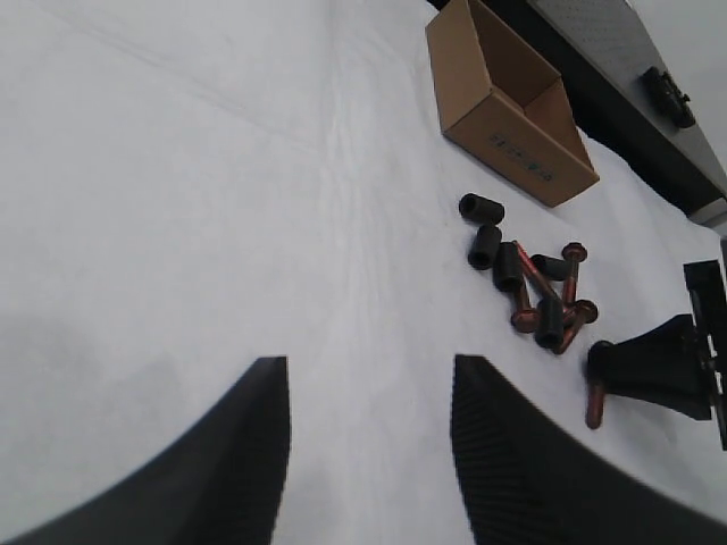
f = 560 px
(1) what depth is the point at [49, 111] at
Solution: Depth: 0.230 m.
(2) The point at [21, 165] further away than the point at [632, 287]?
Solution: No.
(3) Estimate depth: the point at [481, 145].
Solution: Maybe 0.462 m.
